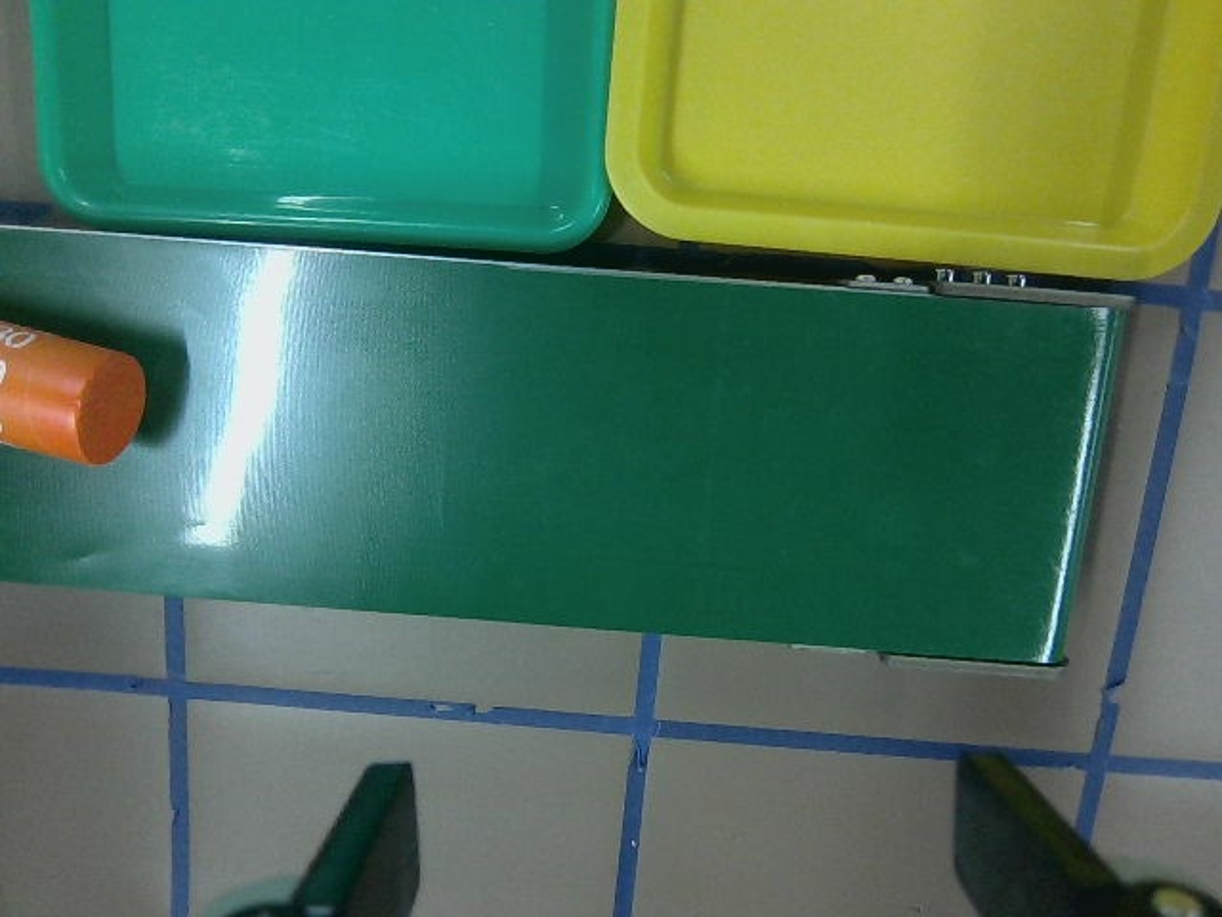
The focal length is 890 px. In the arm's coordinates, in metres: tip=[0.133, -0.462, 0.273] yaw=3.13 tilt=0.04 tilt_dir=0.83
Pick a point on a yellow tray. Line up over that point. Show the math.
Yellow tray: pixel (1033, 134)
Spot straight below the gripper: (658, 524)
Gap right in the image ≈ 0.172 m
Gap up in the image ≈ 0.164 m
Image right, in the arm's axes = (cos(yaw), sin(yaw)) = (cos(3.13), sin(3.13)) = (-1.000, 0.012)
Image up, in the arm's axes = (-sin(yaw), cos(yaw)) = (-0.012, -1.000)
Move = gap right * image right + gap up * image up = 0.172 * (-1.000, 0.012) + 0.164 * (-0.012, -1.000) = (-0.174, -0.162) m
New position = tip + move = (0.133, -0.462) + (-0.174, -0.162) = (-0.041, -0.624) m
Distance to move = sqrt((-0.174)^2 + (-0.162)^2) = 0.238 m
Already lined up (within 0.02 m)? 0.238 >= 0.02, so no
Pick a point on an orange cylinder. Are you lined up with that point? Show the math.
Orange cylinder: pixel (69, 392)
Spot straight below the gripper: (658, 524)
Gap right in the image ≈ -0.224 m
Gap up in the image ≈ 0.062 m
Image right, in the arm's axes = (cos(yaw), sin(yaw)) = (cos(3.13), sin(3.13)) = (-1.000, 0.012)
Image up, in the arm's axes = (-sin(yaw), cos(yaw)) = (-0.012, -1.000)
Move = gap right * image right + gap up * image up = -0.224 * (-1.000, 0.012) + 0.062 * (-0.012, -1.000) = (0.223, -0.065) m
New position = tip + move = (0.133, -0.462) + (0.223, -0.065) = (0.356, -0.527) m
Distance to move = sqrt(0.223^2 + (-0.065)^2) = 0.232 m
Lined up (within 0.02 m)? 0.232 >= 0.02, so no
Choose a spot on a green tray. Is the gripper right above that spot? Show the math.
Green tray: pixel (430, 123)
Spot straight below the gripper: (658, 524)
Gap right in the image ≈ -0.100 m
Gap up in the image ≈ 0.177 m
Image right, in the arm's axes = (cos(yaw), sin(yaw)) = (cos(3.13), sin(3.13)) = (-1.000, 0.012)
Image up, in the arm's axes = (-sin(yaw), cos(yaw)) = (-0.012, -1.000)
Move = gap right * image right + gap up * image up = -0.100 * (-1.000, 0.012) + 0.177 * (-0.012, -1.000) = (0.098, -0.178) m
New position = tip + move = (0.133, -0.462) + (0.098, -0.178) = (0.231, -0.640) m
Distance to move = sqrt(0.098^2 + (-0.178)^2) = 0.203 m
Lined up (within 0.02 m)? 0.203 >= 0.02, so no
